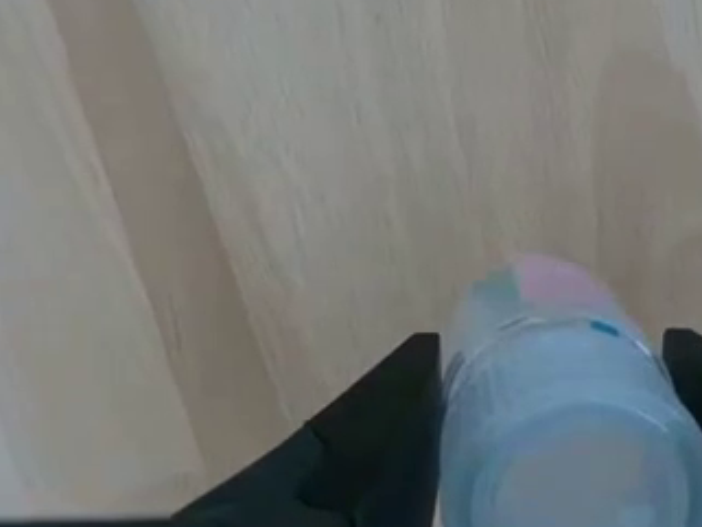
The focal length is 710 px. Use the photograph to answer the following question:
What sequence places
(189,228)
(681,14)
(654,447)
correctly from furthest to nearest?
(189,228)
(681,14)
(654,447)

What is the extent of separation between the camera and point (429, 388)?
0.088 meters

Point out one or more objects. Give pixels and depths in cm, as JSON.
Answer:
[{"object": "white-cap medicine bottle", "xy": [576, 473], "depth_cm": 7.5}]

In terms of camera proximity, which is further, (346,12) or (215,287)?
(215,287)

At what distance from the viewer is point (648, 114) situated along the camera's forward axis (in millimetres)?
142

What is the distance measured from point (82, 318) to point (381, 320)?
95mm

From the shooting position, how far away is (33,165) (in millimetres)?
205

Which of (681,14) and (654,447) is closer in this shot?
(654,447)

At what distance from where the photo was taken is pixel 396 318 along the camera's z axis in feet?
0.497

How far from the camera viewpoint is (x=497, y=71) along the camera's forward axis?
146 millimetres

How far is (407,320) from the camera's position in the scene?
0.496 ft

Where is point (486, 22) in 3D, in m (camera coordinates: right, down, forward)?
(0.029, -0.051, 0.145)

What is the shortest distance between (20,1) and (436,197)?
0.130 metres

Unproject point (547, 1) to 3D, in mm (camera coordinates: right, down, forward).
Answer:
(41, -56, 143)

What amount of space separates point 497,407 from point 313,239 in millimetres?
81

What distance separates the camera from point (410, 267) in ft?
0.493

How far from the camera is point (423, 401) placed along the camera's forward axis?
0.276 feet

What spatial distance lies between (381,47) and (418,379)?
0.085 m
